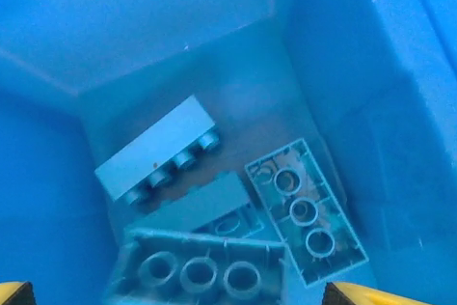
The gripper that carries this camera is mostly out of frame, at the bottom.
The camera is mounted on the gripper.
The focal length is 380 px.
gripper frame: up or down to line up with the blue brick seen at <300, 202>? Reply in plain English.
In the end effector's frame, the vertical direction toward the blue brick seen at <300, 202> is down.

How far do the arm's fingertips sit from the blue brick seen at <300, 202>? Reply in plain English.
The gap from the gripper tips to the blue brick seen at <300, 202> is around 106 millimeters.

